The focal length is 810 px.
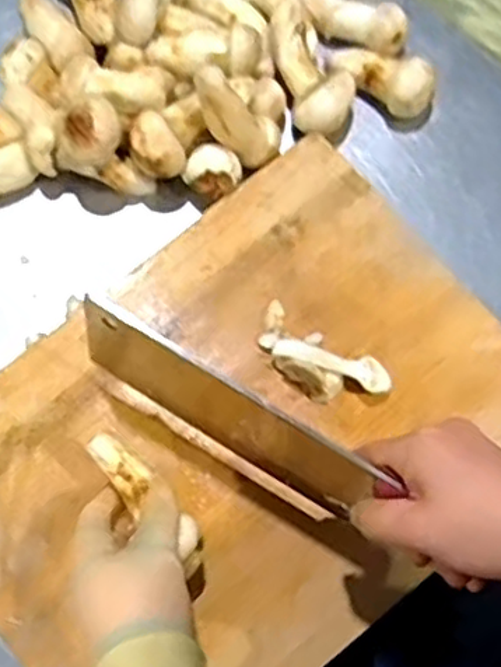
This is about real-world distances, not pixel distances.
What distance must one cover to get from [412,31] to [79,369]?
348 millimetres

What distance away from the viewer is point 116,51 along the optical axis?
1.929 feet

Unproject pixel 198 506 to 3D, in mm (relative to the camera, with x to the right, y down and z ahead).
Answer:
(-33, 110, 501)

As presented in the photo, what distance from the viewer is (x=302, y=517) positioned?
50.1cm

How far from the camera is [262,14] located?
61.5 centimetres

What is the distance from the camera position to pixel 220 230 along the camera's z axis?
56.7 centimetres

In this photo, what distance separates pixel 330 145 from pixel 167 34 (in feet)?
0.442

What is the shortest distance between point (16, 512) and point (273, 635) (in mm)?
179

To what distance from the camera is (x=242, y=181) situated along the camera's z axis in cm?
57.9

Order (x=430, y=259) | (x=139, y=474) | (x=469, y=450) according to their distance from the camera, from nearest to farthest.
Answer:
(x=469, y=450)
(x=139, y=474)
(x=430, y=259)

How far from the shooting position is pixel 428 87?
0.595 meters

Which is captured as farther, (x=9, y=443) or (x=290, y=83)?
(x=290, y=83)

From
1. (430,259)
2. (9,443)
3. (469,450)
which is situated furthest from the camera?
(430,259)

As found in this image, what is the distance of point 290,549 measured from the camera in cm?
49.5

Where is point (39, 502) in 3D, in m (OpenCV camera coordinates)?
(-0.134, 0.107, 0.497)

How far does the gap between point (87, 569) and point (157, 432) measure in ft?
0.405

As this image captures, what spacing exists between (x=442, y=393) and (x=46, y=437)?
25.7 centimetres

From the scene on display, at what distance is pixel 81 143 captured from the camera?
21.21 inches

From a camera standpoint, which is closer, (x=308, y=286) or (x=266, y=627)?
(x=266, y=627)

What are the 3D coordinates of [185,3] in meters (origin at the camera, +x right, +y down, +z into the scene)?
(-0.047, -0.226, 0.604)

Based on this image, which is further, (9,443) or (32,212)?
(32,212)

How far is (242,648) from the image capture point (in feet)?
1.565

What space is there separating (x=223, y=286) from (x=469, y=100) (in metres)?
0.231
